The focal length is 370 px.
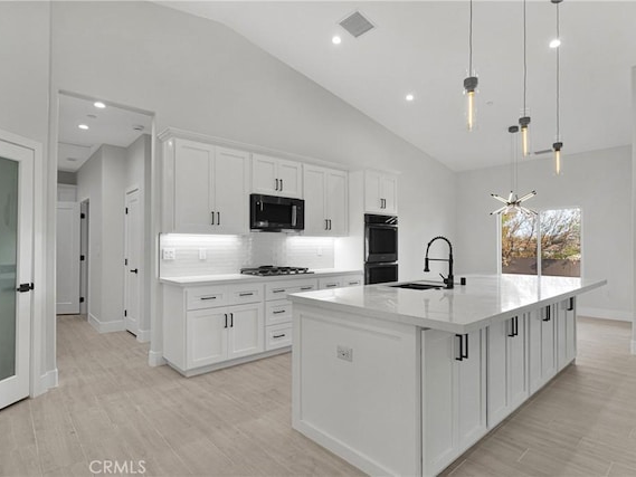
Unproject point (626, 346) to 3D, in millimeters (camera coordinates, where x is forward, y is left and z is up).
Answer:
(4444, -3766, -1322)

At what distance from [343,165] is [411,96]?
1452mm

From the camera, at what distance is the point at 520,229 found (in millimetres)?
7265

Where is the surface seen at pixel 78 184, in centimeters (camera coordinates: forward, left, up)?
(700, 450, 101)

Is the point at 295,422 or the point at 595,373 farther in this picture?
the point at 595,373

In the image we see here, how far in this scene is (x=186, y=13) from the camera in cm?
421

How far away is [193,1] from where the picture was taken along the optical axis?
405cm

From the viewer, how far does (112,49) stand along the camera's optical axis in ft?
12.1

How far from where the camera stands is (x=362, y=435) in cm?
202

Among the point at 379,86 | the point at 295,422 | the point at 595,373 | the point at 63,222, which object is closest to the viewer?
the point at 295,422

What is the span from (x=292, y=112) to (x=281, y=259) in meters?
2.08

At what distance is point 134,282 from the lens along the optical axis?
205 inches

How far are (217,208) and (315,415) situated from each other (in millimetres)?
2496

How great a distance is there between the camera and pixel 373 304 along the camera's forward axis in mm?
2058

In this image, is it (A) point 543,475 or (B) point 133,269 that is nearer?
(A) point 543,475

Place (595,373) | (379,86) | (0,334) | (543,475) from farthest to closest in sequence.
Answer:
(379,86) > (595,373) > (0,334) > (543,475)

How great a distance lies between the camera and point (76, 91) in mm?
3473

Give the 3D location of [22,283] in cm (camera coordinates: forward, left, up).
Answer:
(301, 238, -36)

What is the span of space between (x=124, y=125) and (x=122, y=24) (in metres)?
1.26

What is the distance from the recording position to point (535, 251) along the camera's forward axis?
23.0 feet

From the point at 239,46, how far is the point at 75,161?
3.87 m

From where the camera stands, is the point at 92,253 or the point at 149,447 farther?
the point at 92,253

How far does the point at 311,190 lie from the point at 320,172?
0.99ft
